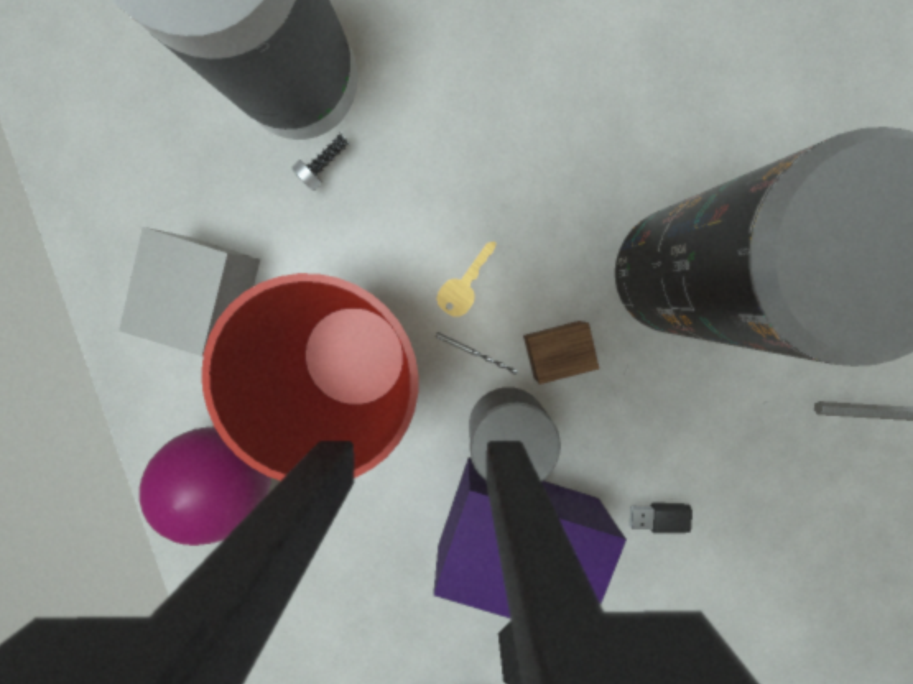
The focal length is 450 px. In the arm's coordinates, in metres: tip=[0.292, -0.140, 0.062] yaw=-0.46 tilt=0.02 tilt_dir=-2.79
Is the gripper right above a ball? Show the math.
Ball: at (198, 489)
Going straight down, the gripper lands at: (438, 387)
Error right in the picture ≈ -0.103 m
Error up in the picture ≈ -0.035 m
Picture right, in the arm's axes = (cos(yaw), sin(yaw)) = (cos(-0.46), sin(-0.46)) = (0.896, -0.444)
Picture up, in the arm's axes = (-sin(yaw), cos(yaw)) = (0.444, 0.896)
Move = error right · picture right + error up · picture up = -0.103 · (0.896, -0.444) + (-0.035) · (0.444, 0.896) = (-0.108, 0.014) m
New position = tip + move = (0.292, -0.140) + (-0.108, 0.014) = (0.184, -0.126) m
Length of the move = √((-0.108)² + 0.014²) = 0.109 m
Lined up (within 0.02 m)? 0.109 ≥ 0.02, so no
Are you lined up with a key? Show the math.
Key: at (463, 286)
Going straight down, the gripper lands at: (438, 387)
Error right in the picture ≈ 0.013 m
Error up in the picture ≈ 0.055 m
Picture right, in the arm's axes = (cos(yaw), sin(yaw)) = (cos(-0.46), sin(-0.46)) = (0.896, -0.444)
Picture up, in the arm's axes = (-sin(yaw), cos(yaw)) = (0.444, 0.896)
Move = error right · picture right + error up · picture up = 0.013 · (0.896, -0.444) + 0.055 · (0.444, 0.896) = (0.036, 0.044) m
New position = tip + move = (0.292, -0.140) + (0.036, 0.044) = (0.328, -0.096) m
Length of the move = √(0.036² + 0.044²) = 0.057 m
Lined up (within 0.02 m)? 0.057 ≥ 0.02, so no
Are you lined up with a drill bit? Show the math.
Drill bit: at (474, 352)
Going straight down, the gripper lands at: (438, 387)
Error right in the picture ≈ 0.019 m
Error up in the picture ≈ 0.021 m
Picture right, in the arm's axes = (cos(yaw), sin(yaw)) = (cos(-0.46), sin(-0.46)) = (0.896, -0.444)
Picture up, in the arm's axes = (-sin(yaw), cos(yaw)) = (0.444, 0.896)
Move = error right · picture right + error up · picture up = 0.019 · (0.896, -0.444) + 0.021 · (0.444, 0.896) = (0.026, 0.010) m
New position = tip + move = (0.292, -0.140) + (0.026, 0.010) = (0.318, -0.130) m
Length of the move = √(0.026² + 0.010²) = 0.028 m
Lined up (within 0.02 m)? 0.028 ≥ 0.02, so no
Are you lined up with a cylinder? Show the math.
Cylinder: at (514, 423)
Going straight down, the gripper lands at: (438, 387)
Error right in the picture ≈ 0.038 m
Error up in the picture ≈ -0.008 m
Picture right, in the arm's axes = (cos(yaw), sin(yaw)) = (cos(-0.46), sin(-0.46)) = (0.896, -0.444)
Picture up, in the arm's axes = (-sin(yaw), cos(yaw)) = (0.444, 0.896)
Move = error right · picture right + error up · picture up = 0.038 · (0.896, -0.444) + (-0.008) · (0.444, 0.896) = (0.030, -0.024) m
New position = tip + move = (0.292, -0.140) + (0.030, -0.024) = (0.322, -0.164) m
Length of the move = √(0.030² + (-0.024)²) = 0.038 m
Lined up (within 0.02 m)? 0.038 ≥ 0.02, so no
